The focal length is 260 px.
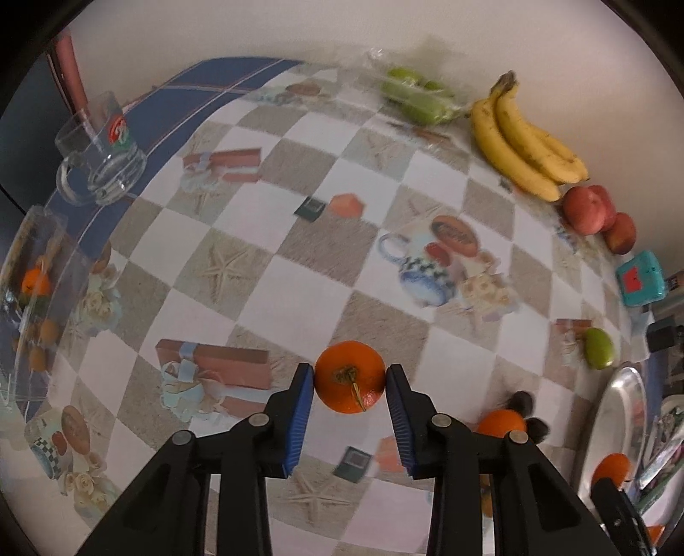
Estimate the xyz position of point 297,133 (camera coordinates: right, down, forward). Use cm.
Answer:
(-5.3, -17.9, 23.6)

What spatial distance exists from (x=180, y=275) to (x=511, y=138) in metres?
0.391

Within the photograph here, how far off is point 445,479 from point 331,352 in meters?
0.079

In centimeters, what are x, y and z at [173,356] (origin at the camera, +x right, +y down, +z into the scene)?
(-12.7, 4.0, 16.0)

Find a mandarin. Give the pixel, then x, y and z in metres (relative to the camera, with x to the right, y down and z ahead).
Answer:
[351,377], at (0.002, 0.033, 0.112)

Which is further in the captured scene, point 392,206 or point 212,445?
point 392,206

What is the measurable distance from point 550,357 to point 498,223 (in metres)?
0.150

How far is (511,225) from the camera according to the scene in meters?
0.239

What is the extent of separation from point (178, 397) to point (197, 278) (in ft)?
0.302

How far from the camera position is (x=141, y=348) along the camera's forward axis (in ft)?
0.513

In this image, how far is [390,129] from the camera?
0.259 meters

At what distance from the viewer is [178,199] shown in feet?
0.656

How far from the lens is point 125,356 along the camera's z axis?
0.152 meters

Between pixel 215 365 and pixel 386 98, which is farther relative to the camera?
pixel 386 98

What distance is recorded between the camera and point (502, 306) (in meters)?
0.208

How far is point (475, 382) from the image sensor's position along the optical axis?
0.602ft

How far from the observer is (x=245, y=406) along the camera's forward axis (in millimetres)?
158

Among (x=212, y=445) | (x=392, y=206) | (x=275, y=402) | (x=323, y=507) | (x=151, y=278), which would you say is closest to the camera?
(x=212, y=445)
